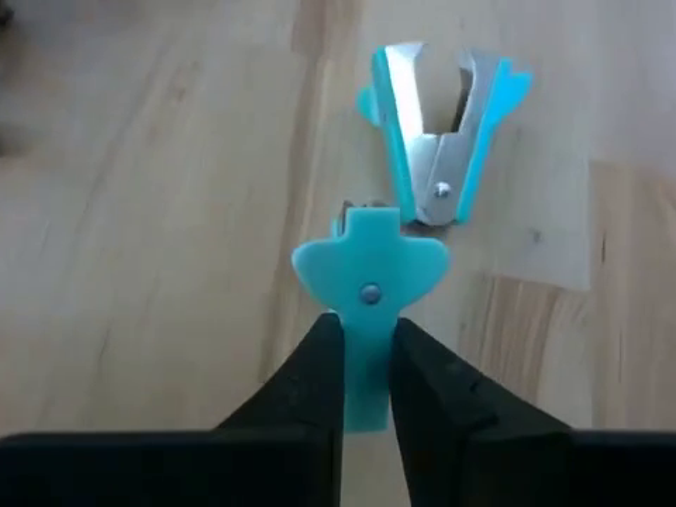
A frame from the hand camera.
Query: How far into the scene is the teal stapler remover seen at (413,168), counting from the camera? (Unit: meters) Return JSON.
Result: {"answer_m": 0.141}
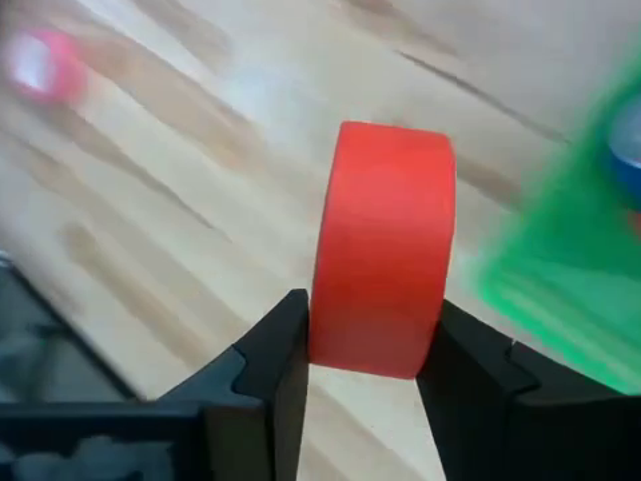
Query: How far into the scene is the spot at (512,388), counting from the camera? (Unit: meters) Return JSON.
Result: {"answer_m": 0.061}
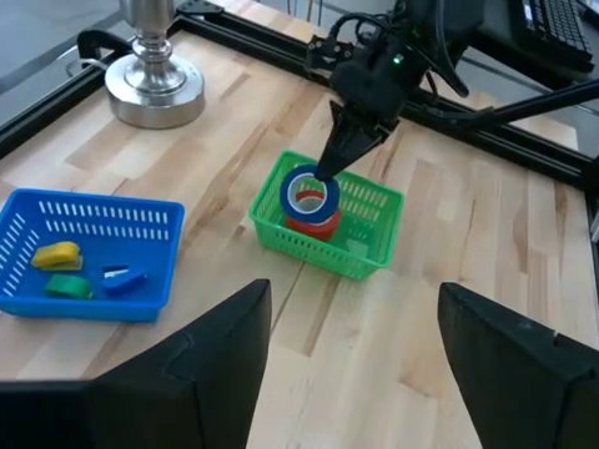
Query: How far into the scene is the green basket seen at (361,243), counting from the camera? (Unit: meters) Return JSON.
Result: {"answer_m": 0.527}
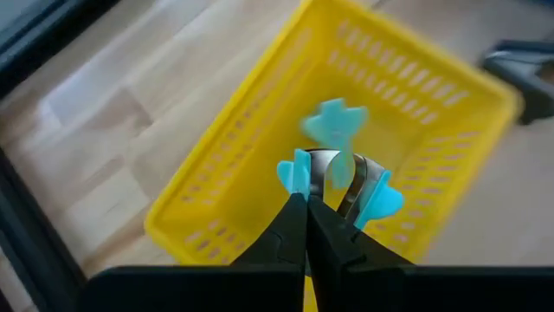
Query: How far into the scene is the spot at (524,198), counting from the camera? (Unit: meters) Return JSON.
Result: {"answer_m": 0.209}
